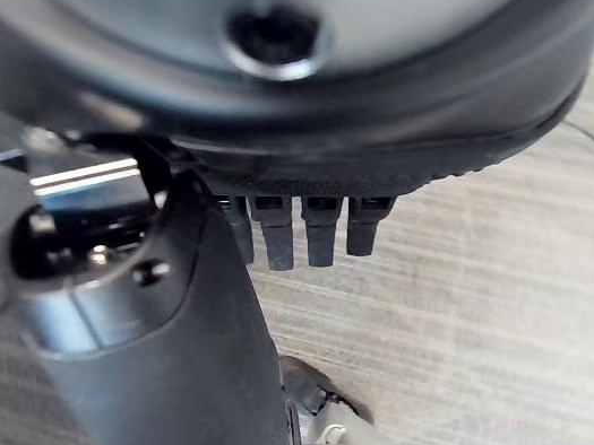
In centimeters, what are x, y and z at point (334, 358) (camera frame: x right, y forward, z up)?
(6.2, 55.9, -22.7)

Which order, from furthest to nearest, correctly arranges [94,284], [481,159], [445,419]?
1. [445,419]
2. [481,159]
3. [94,284]

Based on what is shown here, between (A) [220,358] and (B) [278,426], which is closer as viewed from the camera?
(A) [220,358]

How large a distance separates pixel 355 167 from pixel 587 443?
0.72 m

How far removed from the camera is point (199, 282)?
0.06 m

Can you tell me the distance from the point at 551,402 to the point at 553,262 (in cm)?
22.5

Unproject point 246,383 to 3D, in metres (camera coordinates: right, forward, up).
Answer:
(-0.011, 0.074, -0.035)

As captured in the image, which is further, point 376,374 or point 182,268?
point 376,374

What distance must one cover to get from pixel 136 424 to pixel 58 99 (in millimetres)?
54

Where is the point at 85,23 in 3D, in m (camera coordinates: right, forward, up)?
(-0.027, 0.045, 0.025)

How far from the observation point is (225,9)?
0.146ft

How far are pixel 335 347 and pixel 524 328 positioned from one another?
12.32 inches

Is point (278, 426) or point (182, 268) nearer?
point (182, 268)

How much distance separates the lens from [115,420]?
59mm

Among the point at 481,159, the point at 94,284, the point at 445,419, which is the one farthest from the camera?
the point at 445,419

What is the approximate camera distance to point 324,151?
0.201ft

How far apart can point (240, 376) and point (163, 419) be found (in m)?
0.02

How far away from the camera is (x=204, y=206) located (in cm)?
6.7

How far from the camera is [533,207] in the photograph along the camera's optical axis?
1.938 ft

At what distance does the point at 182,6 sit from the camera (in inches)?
1.73

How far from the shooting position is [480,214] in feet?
1.94

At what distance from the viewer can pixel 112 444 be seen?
6.1 cm

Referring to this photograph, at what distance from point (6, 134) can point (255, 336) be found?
5.8 cm
